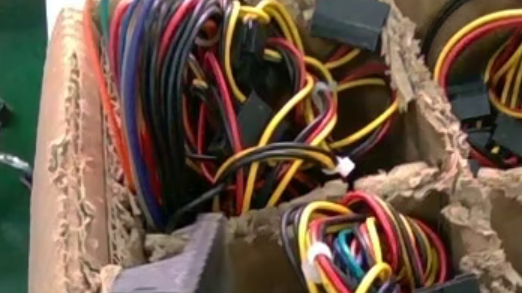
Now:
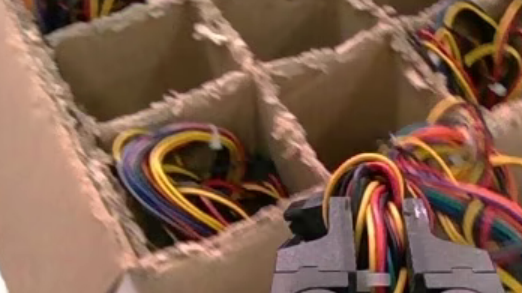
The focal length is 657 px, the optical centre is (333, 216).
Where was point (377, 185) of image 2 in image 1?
moved
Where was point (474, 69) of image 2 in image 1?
out of view
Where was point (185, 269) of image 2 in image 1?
out of view
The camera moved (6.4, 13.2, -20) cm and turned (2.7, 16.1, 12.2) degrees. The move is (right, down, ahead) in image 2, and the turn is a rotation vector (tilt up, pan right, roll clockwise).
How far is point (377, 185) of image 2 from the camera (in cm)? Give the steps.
Match in image 1: it moved, so can't triangulate
Estimated depth: about 16.6 cm
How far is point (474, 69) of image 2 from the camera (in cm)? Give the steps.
Match in image 1: out of view, so can't triangulate
Estimated depth: about 41.0 cm
